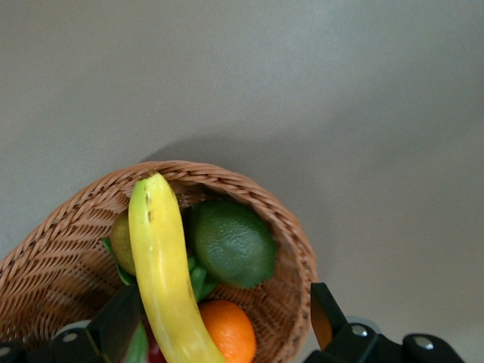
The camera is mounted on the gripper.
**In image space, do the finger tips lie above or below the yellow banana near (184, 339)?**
The finger tips appear above the yellow banana near (184, 339) in the picture.

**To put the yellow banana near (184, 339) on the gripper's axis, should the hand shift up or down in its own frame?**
The gripper should go down.

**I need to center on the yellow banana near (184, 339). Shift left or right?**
Left, as far as I can tell.

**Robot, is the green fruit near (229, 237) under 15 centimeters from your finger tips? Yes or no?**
yes

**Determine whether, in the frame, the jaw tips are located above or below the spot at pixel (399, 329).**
The jaw tips appear above the spot at pixel (399, 329) in the frame.

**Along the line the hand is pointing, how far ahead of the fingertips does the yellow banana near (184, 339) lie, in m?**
About 0.040 meters along the axis.

